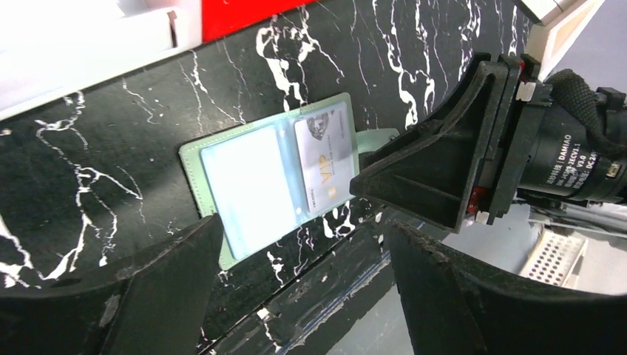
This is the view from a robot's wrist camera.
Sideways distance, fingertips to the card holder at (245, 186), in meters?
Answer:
0.046 meters to the left, approximately.
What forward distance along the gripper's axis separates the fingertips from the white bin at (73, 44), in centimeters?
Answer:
4.8 centimeters ahead.
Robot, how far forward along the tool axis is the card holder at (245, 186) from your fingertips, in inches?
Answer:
It's 2.8 inches.
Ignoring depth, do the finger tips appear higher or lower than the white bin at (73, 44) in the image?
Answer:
The finger tips are lower in the image.
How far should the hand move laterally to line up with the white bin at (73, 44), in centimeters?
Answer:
Around 9.7 centimeters to the left.
